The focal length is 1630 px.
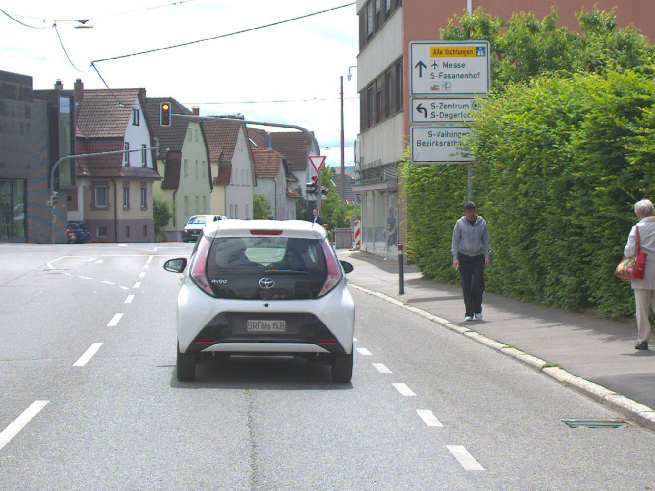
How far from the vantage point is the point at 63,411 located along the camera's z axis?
41.3 feet

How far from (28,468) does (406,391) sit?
5.08 m

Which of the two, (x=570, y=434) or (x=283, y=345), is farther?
(x=283, y=345)

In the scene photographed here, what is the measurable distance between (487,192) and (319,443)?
16667 millimetres

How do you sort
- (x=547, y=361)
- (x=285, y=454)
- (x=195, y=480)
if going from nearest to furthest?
(x=195, y=480)
(x=285, y=454)
(x=547, y=361)

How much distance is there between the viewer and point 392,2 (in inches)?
2185

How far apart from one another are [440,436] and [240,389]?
322 centimetres

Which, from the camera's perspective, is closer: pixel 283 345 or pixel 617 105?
pixel 283 345

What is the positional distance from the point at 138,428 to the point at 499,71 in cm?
1959

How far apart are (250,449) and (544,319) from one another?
1246 centimetres

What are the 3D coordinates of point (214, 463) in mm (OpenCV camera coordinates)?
(-702, 1349, 10168)

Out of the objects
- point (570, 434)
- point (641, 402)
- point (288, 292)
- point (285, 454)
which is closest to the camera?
point (285, 454)

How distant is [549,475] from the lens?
977 cm

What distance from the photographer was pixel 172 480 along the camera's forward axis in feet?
30.8

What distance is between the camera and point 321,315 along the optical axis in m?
14.1

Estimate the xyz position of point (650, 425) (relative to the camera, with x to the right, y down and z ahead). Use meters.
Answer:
(2.37, 1.31, 11.97)

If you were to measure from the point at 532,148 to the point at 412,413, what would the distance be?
12217 millimetres

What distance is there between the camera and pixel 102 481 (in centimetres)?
941

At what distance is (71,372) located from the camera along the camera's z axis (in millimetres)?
15697

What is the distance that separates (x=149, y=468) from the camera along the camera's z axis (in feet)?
32.1

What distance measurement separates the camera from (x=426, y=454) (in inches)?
420

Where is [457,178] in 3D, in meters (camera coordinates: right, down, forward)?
(2.59, -1.34, 32.55)

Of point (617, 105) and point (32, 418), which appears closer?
point (32, 418)
